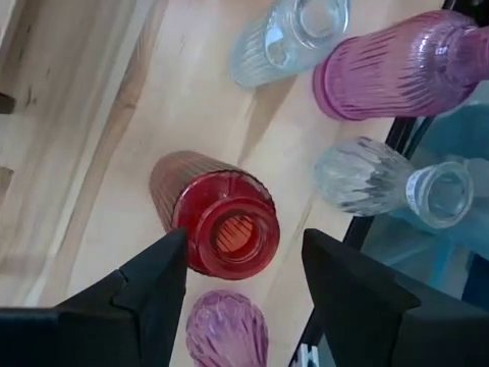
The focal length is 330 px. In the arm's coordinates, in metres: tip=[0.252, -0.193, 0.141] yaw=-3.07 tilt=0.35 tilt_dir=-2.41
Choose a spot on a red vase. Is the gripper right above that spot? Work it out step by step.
Red vase: at (212, 200)
Going straight down, the gripper lands at: (228, 225)
Gap right in the image ≈ -0.006 m
Gap up in the image ≈ 0.009 m
Image right, in the arm's axes = (cos(yaw), sin(yaw)) = (cos(-3.07), sin(-3.07)) = (-0.997, -0.072)
Image up, in the arm's axes = (-sin(yaw), cos(yaw)) = (0.072, -0.997)
Move = gap right × image right + gap up × image up = -0.006 × (-0.997, -0.072) + 0.009 × (0.072, -0.997) = (0.007, -0.009) m
Goal = tip + move = (0.252, -0.193) + (0.007, -0.009) = (0.259, -0.202) m
Distance to move = √(0.007² + (-0.009)²) = 0.011 m
Lined up (within 0.02 m)? 0.011 < 0.02, so yes
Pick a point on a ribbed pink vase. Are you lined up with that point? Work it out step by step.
Ribbed pink vase: at (225, 324)
Going straight down, the gripper lands at: (228, 225)
Gap right in the image ≈ 0.024 m
Gap up in the image ≈ -0.096 m
Image right, in the arm's axes = (cos(yaw), sin(yaw)) = (cos(-3.07), sin(-3.07)) = (-0.997, -0.072)
Image up, in the arm's axes = (-sin(yaw), cos(yaw)) = (0.072, -0.997)
Move = gap right × image right + gap up × image up = 0.024 × (-0.997, -0.072) + (-0.096) × (0.072, -0.997) = (-0.031, 0.094) m
Goal = tip + move = (0.252, -0.193) + (-0.031, 0.094) = (0.221, -0.099) m
Distance to move = √((-0.031)² + 0.094²) = 0.099 m
Lined up (within 0.02 m)? 0.099 ≥ 0.02, so no
